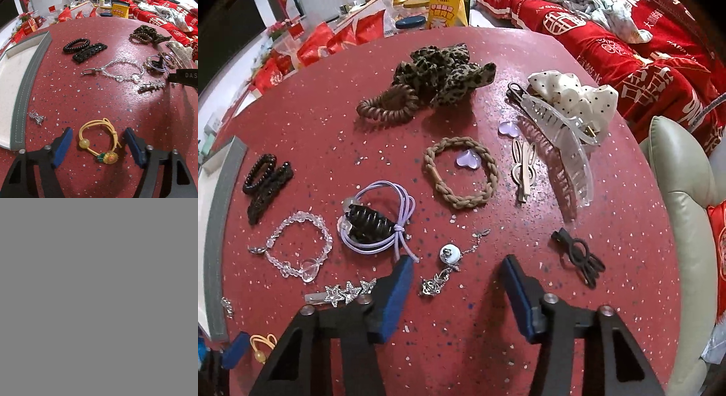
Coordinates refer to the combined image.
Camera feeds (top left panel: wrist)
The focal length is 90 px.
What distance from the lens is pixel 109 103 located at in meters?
0.14

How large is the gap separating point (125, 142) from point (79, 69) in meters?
0.14

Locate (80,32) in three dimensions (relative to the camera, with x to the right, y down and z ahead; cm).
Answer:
(-5.4, -20.1, 22.7)

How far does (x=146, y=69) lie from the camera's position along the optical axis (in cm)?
16.6

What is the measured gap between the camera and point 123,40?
207mm

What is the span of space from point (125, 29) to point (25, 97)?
335 millimetres

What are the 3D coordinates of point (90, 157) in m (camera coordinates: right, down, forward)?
(-0.011, 0.077, 0.105)

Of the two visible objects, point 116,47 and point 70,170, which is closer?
point 70,170

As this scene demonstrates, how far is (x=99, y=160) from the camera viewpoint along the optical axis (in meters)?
0.10

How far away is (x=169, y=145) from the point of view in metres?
0.11

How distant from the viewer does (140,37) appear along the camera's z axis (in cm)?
21.0

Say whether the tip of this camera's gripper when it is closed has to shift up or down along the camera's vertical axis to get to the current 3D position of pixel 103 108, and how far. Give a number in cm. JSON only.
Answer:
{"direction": "up", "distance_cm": 2.9}

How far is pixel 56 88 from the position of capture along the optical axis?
0.483ft

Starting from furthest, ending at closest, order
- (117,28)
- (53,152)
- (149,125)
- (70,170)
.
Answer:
1. (117,28)
2. (149,125)
3. (70,170)
4. (53,152)

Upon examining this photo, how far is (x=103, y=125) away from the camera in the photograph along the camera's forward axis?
123 mm

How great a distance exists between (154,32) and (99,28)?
0.556 feet

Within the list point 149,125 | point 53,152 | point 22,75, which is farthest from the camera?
point 22,75

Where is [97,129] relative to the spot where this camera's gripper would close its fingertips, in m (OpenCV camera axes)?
(-0.002, -0.001, -0.007)

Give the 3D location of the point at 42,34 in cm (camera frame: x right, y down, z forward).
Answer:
(-16.4, -19.1, 18.6)

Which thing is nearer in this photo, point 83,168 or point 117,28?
point 83,168

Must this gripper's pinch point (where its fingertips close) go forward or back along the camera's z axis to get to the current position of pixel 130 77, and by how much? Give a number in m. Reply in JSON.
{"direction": "forward", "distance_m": 0.028}

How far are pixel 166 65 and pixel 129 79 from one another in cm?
13.0

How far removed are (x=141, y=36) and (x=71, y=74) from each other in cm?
22.6

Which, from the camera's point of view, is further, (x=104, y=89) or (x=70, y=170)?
(x=104, y=89)

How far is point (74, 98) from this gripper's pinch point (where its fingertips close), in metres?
0.06

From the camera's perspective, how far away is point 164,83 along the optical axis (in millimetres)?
154
